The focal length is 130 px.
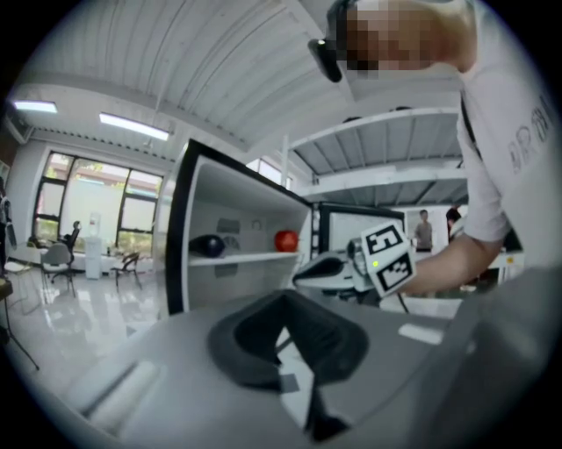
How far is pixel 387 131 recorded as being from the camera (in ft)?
2.15

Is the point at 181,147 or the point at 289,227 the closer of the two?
the point at 289,227

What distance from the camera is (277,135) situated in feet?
6.42

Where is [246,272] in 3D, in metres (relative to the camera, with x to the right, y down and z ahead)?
(-0.136, 0.184, 0.478)

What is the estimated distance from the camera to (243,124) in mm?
1827

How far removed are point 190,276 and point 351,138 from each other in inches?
47.84

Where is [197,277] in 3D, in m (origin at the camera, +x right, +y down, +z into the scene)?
(-0.248, 0.157, 0.334)

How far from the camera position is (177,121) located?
4.458ft

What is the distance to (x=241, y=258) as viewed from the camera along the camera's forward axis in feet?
0.83

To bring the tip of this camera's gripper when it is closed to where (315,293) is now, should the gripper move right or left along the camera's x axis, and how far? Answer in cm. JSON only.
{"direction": "right", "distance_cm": 4.8}

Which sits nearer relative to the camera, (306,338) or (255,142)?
(306,338)

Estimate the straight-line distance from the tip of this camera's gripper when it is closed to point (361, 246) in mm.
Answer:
146

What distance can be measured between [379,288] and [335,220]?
31.4 cm

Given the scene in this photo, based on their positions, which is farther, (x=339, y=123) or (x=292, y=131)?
(x=292, y=131)

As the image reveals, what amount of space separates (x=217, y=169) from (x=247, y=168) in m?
0.06

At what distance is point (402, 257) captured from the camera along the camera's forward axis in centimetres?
13.0

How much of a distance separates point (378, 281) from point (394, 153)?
129.1 centimetres

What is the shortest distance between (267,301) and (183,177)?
0.608 feet

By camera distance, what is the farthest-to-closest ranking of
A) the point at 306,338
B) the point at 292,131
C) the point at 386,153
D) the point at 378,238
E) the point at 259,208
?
the point at 292,131, the point at 386,153, the point at 259,208, the point at 378,238, the point at 306,338

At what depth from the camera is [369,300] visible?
177 mm

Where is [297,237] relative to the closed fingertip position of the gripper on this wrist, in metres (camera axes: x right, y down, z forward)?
(0.041, -0.011, 0.311)

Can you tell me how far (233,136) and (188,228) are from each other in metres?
2.63

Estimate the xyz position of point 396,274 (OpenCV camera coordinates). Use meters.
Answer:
(0.152, 0.066, 0.137)

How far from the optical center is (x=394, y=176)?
1.721 ft

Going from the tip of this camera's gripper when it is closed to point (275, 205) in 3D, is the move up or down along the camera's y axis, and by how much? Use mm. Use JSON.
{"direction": "up", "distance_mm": 112}

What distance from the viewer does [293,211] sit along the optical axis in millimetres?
486

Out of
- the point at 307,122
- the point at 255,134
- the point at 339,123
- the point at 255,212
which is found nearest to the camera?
the point at 255,212
